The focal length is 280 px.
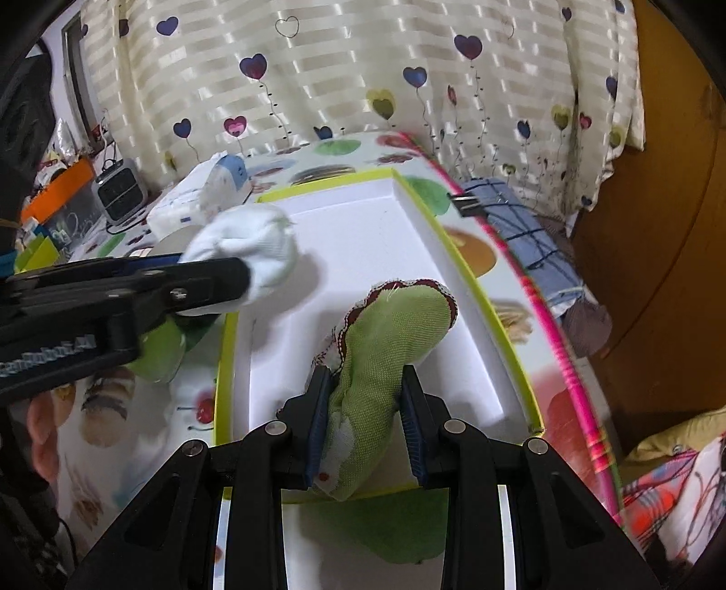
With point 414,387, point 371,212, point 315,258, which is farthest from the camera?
point 371,212

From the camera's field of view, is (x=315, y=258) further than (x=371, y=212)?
No

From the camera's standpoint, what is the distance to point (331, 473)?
0.302 feet

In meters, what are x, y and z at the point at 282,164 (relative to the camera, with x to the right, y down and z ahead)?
(-0.138, -0.244, 0.429)

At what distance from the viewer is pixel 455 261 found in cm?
17.4

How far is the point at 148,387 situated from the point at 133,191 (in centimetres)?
51.3

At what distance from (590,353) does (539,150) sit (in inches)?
20.07

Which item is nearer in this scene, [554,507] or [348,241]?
[554,507]

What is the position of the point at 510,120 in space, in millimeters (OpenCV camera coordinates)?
(348, -430, 476)

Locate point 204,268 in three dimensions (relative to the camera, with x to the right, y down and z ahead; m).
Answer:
(-0.060, -0.014, 0.094)

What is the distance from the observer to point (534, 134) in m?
0.49

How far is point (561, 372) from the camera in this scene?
0.14 metres

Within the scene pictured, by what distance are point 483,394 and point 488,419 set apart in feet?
0.05

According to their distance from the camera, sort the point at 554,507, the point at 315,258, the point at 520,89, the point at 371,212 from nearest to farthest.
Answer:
the point at 554,507, the point at 315,258, the point at 371,212, the point at 520,89

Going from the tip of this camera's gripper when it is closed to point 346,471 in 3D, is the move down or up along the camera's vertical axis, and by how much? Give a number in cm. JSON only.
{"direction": "down", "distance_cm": 2.7}

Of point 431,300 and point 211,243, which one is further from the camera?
point 431,300

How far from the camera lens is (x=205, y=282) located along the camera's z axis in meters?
0.09

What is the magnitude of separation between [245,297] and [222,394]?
0.192 ft

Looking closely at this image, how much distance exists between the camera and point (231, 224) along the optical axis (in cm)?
10.5

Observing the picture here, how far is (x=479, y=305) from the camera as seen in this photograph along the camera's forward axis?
15.0cm

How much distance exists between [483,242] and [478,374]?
132 mm

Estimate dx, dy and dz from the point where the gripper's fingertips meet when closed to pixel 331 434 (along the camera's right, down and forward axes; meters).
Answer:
(-0.012, 0.013, -0.032)

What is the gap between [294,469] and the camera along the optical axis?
6.5 cm

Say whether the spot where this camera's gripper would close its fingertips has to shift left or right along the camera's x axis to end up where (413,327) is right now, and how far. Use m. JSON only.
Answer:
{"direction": "right", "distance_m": 0.022}

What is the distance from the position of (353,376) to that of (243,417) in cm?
7.9

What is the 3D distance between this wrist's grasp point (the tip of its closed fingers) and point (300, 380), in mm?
50

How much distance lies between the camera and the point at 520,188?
0.61 meters
